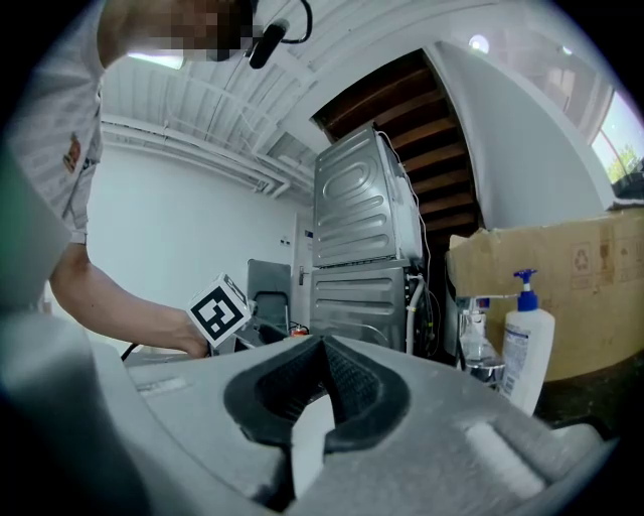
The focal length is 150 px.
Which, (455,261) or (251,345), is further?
(455,261)

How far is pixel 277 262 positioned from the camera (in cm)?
229.8

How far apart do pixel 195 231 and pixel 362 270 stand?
1968 mm

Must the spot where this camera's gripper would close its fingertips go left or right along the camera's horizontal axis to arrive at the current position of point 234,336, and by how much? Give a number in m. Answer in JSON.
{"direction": "left", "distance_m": 0.113}

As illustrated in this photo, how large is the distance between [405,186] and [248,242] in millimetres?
1985

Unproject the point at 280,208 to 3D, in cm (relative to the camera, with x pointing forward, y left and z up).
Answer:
(251.0, 74.4, 83.7)

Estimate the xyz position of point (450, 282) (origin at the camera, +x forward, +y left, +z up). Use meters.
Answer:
(0.946, -0.959, -0.197)

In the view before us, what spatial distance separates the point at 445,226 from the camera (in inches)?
65.40

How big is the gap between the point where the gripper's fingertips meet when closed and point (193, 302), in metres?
0.16

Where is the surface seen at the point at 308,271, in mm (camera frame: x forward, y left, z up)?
(2741, 271, -274)

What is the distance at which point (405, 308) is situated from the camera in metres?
0.50

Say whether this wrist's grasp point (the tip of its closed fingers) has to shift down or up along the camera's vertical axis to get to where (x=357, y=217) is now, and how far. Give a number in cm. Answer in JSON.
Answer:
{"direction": "up", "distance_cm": 24.2}

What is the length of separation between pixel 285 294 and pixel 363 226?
5.692ft

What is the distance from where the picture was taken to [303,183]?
2.37 meters

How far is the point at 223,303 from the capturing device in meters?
0.17

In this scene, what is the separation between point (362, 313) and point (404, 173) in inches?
37.04

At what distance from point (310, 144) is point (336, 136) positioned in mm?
318

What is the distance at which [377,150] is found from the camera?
2.221 ft

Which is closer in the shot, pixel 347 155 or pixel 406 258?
pixel 406 258

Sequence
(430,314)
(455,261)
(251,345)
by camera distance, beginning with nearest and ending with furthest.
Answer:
(251,345)
(455,261)
(430,314)

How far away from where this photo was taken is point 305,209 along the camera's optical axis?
2953 mm

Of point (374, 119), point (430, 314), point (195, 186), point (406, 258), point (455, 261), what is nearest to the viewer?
point (455, 261)

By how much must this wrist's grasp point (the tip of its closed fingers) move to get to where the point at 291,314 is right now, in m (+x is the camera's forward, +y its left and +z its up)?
(2.194, 0.501, -0.874)

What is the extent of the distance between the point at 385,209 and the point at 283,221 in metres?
2.17

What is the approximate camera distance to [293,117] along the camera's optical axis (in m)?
1.20

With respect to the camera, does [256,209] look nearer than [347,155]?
No

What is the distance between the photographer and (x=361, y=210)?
0.70m
